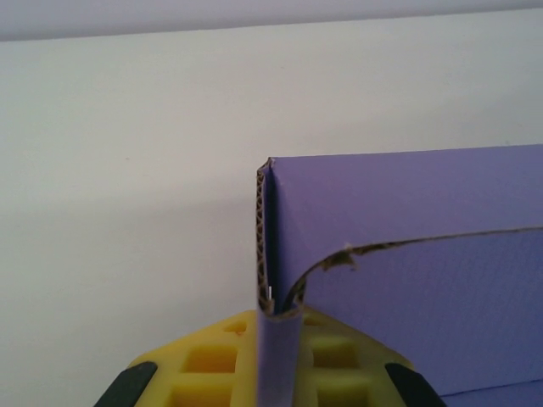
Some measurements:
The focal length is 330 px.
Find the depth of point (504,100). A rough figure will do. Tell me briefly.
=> Seen from the camera, point (504,100) lies at a depth of 34 centimetres.
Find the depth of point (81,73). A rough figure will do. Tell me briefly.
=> Seen from the camera, point (81,73) lies at a depth of 33 centimetres.
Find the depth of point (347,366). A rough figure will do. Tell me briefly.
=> Seen from the camera, point (347,366) lies at a depth of 7 centimetres.
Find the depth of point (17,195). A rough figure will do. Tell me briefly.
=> Seen from the camera, point (17,195) lies at a depth of 22 centimetres.
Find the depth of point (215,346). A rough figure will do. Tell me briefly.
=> Seen from the camera, point (215,346) lies at a depth of 7 centimetres.
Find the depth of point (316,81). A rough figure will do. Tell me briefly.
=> Seen from the camera, point (316,81) lies at a depth of 34 centimetres.
